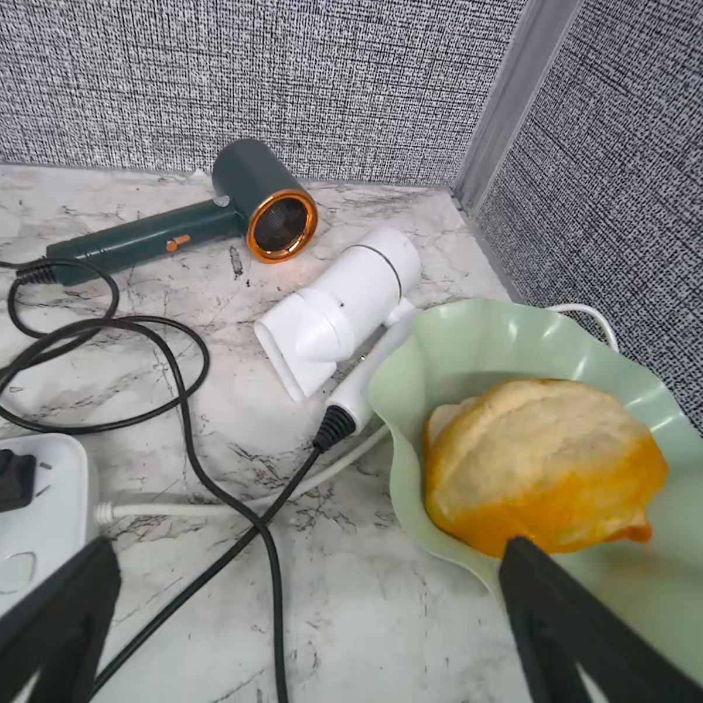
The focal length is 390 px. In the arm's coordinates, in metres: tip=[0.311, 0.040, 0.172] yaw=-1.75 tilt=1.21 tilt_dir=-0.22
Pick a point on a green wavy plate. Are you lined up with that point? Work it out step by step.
Green wavy plate: at (403, 365)
Spot straight below the gripper: (276, 655)
Error right in the picture ≈ 0.075 m
Error up in the picture ≈ 0.150 m
Picture right, in the arm's axes = (cos(yaw), sin(yaw)) = (cos(-1.75), sin(-1.75)) = (-0.178, -0.984)
Picture up, in the arm's axes = (-sin(yaw), cos(yaw)) = (0.984, -0.178)
Move = error right × picture right + error up × picture up = 0.075 × (-0.178, -0.984) + 0.150 × (0.984, -0.178) = (0.134, -0.100) m
Target = tip + move = (0.311, 0.040) + (0.134, -0.100) = (0.445, -0.060) m
Distance to move = √(0.134² + (-0.100)²) = 0.167 m
Lined up (within 0.02 m)? 0.167 ≥ 0.02, so no
